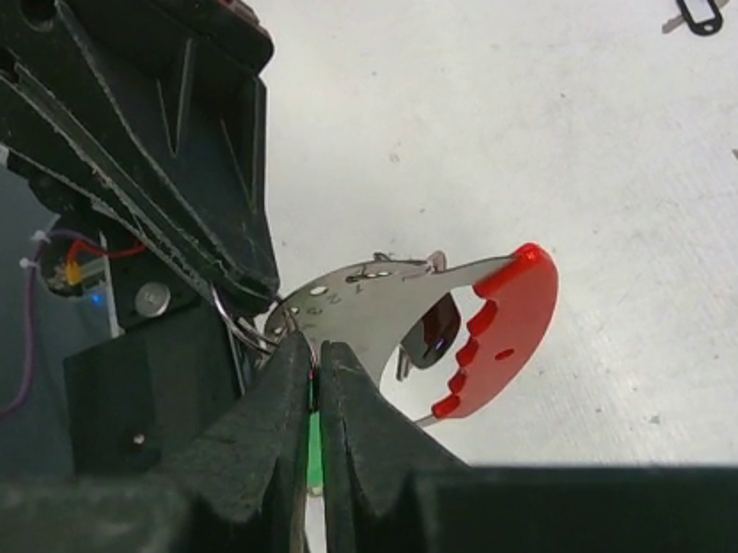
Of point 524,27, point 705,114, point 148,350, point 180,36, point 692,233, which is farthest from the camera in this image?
point 524,27

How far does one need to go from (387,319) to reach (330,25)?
0.501 metres

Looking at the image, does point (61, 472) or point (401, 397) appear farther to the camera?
point (61, 472)

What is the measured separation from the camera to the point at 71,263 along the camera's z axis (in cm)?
54.8

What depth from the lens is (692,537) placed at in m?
0.032

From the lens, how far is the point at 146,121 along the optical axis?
15.8 cm

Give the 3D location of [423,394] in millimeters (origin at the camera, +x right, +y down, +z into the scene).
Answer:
(34, 75, 452)

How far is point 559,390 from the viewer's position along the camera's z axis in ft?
1.424

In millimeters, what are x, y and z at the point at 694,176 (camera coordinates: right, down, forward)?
(213, -66, 468)

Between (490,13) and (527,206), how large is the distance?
0.181 metres

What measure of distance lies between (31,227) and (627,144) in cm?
49.3

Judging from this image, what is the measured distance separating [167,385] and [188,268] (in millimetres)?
377

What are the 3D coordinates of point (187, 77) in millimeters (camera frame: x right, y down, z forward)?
(-47, -51, 176)

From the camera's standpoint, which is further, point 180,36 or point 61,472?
point 61,472

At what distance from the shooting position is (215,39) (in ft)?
0.626

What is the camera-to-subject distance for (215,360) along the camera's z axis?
0.502m

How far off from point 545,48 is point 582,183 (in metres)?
0.123

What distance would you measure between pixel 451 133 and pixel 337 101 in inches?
4.06

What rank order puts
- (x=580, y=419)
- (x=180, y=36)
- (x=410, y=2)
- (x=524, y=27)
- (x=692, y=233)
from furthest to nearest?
(x=410, y=2)
(x=524, y=27)
(x=692, y=233)
(x=580, y=419)
(x=180, y=36)

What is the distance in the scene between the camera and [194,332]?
20.29 inches

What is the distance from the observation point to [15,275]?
1.917 ft

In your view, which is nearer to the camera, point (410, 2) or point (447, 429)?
point (447, 429)

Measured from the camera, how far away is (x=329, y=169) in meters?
0.546
